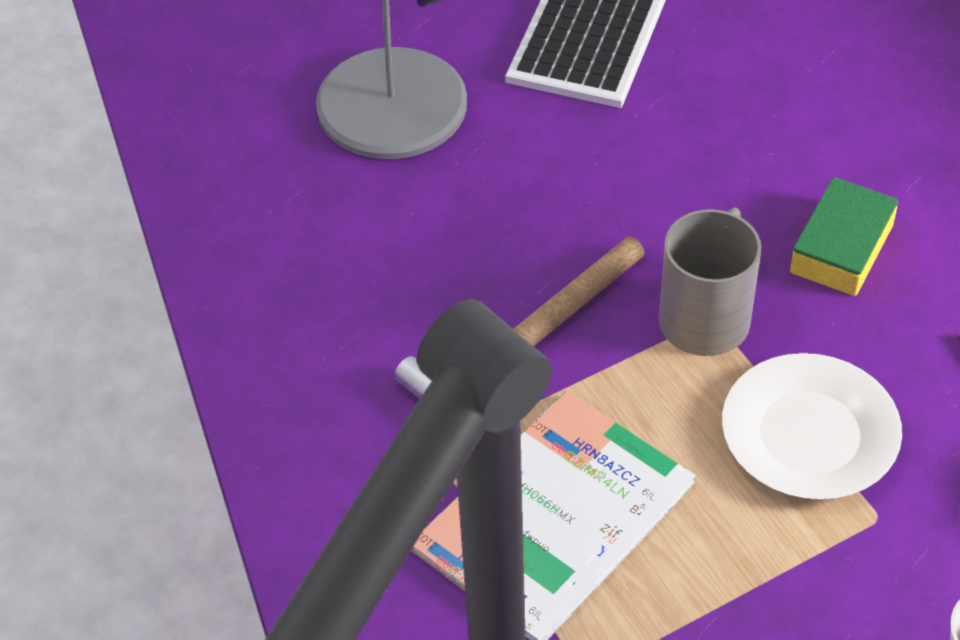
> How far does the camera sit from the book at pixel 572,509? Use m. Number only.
1.64
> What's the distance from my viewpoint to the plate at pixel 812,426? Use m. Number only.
1.70
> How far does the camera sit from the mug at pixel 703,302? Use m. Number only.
1.70
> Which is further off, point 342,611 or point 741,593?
point 741,593
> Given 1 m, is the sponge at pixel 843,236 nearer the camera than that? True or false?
False.
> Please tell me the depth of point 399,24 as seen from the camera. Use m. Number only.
2.06
